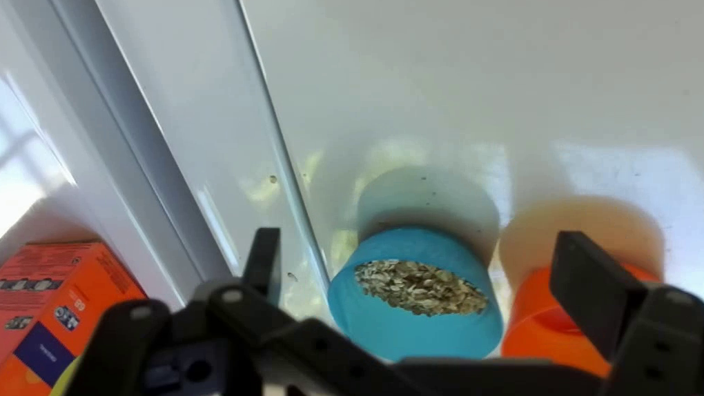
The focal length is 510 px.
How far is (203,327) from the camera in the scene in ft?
0.361

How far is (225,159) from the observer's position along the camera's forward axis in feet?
1.170

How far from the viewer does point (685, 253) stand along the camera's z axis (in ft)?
1.079

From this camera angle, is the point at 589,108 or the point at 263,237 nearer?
the point at 263,237

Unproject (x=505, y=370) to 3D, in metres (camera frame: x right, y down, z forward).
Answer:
(0.028, 0.032, 0.096)

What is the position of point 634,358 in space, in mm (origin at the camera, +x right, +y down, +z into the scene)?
(49, 28, 91)

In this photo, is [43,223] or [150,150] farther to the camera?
[43,223]

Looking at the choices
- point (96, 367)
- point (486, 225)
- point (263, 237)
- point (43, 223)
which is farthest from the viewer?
point (43, 223)

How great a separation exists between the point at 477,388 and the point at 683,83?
0.795ft

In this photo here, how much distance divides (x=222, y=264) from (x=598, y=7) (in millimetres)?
387

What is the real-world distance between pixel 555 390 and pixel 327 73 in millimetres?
238

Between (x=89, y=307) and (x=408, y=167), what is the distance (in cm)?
30.2

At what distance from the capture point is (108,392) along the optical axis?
3.26 inches

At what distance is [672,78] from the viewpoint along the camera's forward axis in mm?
263

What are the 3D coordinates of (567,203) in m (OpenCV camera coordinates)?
(0.132, 0.003, 0.321)

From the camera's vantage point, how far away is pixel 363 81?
0.971 feet

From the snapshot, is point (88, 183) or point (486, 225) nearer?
point (486, 225)

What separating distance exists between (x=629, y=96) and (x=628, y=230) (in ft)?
0.307

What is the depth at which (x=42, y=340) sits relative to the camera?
381mm

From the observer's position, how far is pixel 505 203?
0.330 metres

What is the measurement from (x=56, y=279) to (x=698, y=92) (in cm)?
46.5

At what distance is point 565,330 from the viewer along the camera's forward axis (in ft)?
1.290

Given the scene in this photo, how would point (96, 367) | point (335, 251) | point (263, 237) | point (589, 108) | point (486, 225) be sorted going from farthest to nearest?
point (335, 251), point (486, 225), point (589, 108), point (263, 237), point (96, 367)
